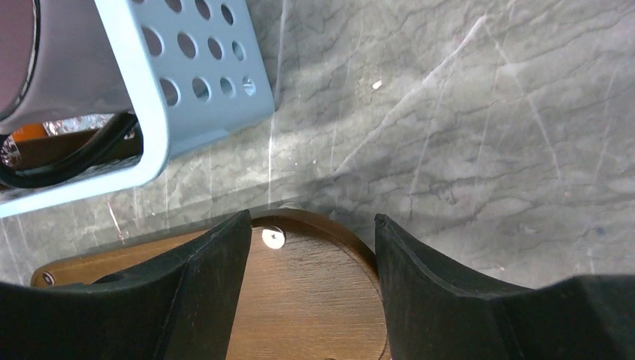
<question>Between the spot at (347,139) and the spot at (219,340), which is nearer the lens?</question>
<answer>The spot at (219,340).</answer>
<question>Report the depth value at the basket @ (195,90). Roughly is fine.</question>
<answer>Approximately 113 millimeters.</answer>
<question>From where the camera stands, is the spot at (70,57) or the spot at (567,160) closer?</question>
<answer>The spot at (70,57).</answer>
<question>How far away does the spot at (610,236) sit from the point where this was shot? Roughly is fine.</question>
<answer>Approximately 126 millimeters.</answer>
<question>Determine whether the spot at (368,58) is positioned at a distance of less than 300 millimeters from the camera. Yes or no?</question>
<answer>Yes.</answer>
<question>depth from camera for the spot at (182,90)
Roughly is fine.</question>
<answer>Approximately 100 millimeters.</answer>
